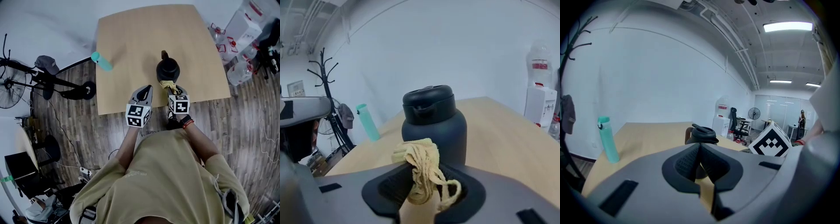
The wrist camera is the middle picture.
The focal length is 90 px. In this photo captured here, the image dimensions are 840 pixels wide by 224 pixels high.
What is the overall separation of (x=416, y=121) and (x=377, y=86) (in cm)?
130.3

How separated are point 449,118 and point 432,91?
49 millimetres

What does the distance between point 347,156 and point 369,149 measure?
15.5 cm

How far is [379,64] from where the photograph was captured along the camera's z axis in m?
1.096

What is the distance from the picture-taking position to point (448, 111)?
0.129 m

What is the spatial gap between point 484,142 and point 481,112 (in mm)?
318

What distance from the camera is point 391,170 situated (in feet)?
0.228

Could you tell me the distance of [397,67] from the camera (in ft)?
3.472

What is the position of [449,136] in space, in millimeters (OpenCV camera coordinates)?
(43, 36, 121)

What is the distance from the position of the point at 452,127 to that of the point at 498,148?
0.842 ft

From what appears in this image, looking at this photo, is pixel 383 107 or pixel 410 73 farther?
pixel 383 107

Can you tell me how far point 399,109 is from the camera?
124.1 centimetres

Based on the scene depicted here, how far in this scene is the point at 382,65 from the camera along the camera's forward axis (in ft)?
3.575

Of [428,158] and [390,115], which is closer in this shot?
[428,158]

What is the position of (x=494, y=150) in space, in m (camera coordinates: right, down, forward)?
(0.253, 0.125, 0.219)

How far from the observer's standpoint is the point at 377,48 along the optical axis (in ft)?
3.395

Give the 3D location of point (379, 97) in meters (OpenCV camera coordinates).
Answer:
(-0.619, -0.225, 1.261)

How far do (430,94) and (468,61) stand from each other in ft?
3.357

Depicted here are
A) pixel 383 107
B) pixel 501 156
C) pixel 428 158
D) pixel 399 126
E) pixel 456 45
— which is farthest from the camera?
pixel 383 107

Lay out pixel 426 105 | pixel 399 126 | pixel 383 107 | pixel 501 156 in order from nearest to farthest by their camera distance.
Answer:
pixel 426 105 → pixel 501 156 → pixel 399 126 → pixel 383 107

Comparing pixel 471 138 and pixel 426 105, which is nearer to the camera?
pixel 426 105

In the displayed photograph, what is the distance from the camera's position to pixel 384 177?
0.198ft

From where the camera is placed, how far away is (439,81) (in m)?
0.989
